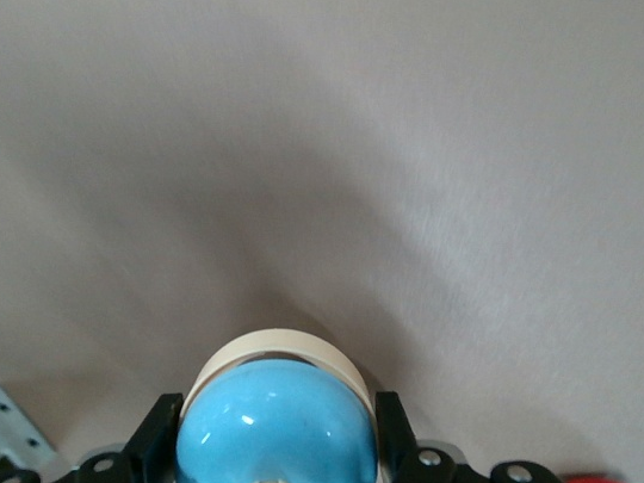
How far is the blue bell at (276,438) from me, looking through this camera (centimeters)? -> 11 cm
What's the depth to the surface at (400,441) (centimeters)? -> 12 cm
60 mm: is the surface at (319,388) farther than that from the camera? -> yes
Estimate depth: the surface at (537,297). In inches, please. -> 6 in
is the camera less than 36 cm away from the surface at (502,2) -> yes
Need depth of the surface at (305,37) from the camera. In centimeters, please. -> 16 cm
